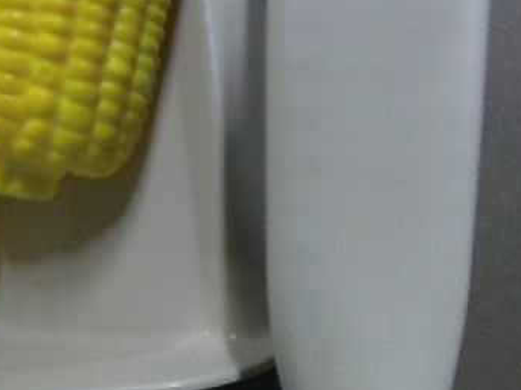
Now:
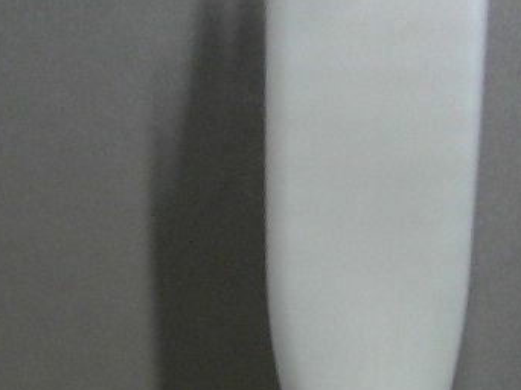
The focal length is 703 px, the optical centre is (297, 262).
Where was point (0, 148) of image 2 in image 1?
out of view
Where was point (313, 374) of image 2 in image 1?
moved
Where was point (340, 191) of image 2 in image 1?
moved
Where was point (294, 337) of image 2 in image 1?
moved
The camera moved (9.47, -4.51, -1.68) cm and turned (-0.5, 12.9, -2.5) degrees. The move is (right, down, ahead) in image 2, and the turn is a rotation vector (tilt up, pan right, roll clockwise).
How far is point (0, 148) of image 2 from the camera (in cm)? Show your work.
In image 1: out of view, so can't triangulate
Depth by eye ~ 21.4 cm
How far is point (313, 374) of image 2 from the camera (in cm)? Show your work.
In image 1: it moved, so can't triangulate
Depth by eye ~ 11.1 cm
